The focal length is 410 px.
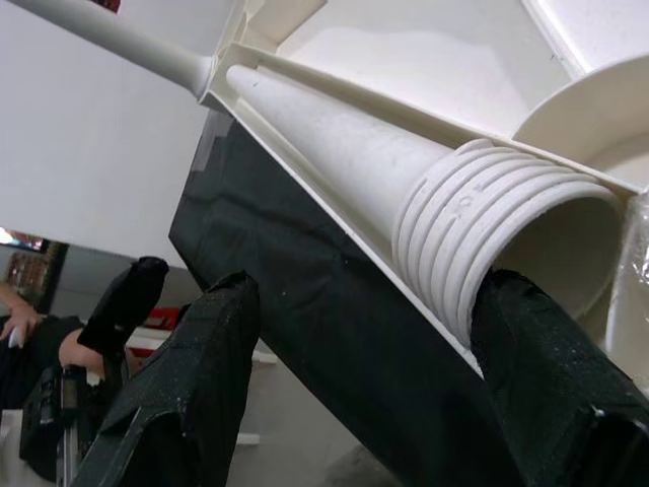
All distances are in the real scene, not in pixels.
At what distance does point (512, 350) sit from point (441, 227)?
0.096 feet

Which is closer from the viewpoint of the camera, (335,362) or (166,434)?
(166,434)

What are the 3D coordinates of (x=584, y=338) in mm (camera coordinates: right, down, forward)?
(44, 16, 69)

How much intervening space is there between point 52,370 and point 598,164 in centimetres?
25.9

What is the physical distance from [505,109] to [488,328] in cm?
8.5

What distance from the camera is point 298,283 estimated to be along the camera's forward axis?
9.59 inches

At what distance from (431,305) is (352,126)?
8.6cm

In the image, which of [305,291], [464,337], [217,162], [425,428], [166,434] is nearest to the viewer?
[166,434]

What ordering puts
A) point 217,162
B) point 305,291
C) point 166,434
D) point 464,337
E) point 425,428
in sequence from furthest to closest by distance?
point 217,162 → point 305,291 → point 425,428 → point 464,337 → point 166,434

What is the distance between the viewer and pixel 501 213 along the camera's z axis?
8.1 centimetres

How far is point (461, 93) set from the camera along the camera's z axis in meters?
0.153

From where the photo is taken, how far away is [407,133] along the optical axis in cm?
13.6

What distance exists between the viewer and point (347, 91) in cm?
17.8

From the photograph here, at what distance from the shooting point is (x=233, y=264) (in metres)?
0.342

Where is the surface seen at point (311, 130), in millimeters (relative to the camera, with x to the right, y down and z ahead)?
(-5, -50, 183)

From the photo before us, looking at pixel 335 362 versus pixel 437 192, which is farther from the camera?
pixel 335 362

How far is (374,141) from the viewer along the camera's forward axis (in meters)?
0.141

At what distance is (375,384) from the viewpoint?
0.567 feet

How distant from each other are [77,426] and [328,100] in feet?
0.631

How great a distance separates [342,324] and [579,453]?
0.144 metres

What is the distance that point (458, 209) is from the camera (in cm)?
8.9

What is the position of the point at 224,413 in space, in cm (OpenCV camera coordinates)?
(-1.8, 3.1, 7.5)
